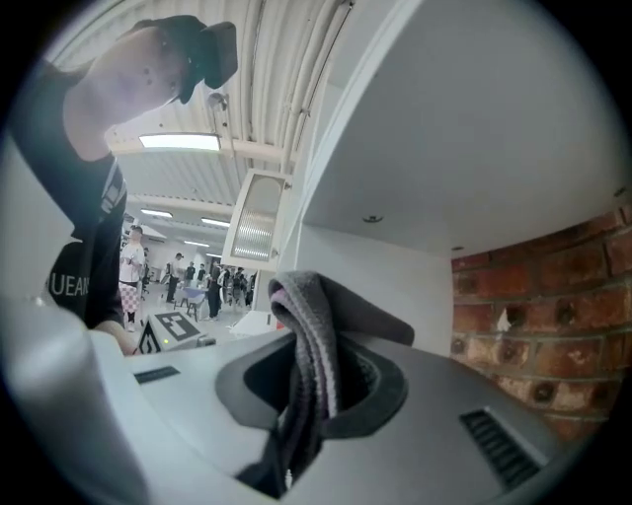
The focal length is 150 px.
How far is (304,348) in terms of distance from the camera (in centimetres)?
8.5

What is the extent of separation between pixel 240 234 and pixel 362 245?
804 millimetres

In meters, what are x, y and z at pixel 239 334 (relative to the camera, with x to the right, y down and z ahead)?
(-0.700, 0.728, 1.128)

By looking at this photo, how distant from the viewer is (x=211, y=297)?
287.5 cm

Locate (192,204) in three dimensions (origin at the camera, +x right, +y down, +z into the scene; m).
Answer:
(-2.625, -1.004, 2.457)

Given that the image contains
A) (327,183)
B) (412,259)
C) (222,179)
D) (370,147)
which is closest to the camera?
(370,147)

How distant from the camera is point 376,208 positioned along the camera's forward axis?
8.9 cm

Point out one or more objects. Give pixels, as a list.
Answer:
- grey cloth [307, 340]

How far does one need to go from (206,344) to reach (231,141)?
6.938ft

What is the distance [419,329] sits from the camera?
136 mm

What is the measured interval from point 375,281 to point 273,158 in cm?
212.1

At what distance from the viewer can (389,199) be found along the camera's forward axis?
3.08 inches

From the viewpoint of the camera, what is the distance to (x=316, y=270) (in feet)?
0.388

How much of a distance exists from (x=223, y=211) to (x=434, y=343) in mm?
3391

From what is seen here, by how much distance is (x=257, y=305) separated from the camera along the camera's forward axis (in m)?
2.494

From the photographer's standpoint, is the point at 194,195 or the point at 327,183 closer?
the point at 327,183

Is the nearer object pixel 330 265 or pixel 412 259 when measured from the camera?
pixel 330 265

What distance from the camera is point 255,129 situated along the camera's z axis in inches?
56.37
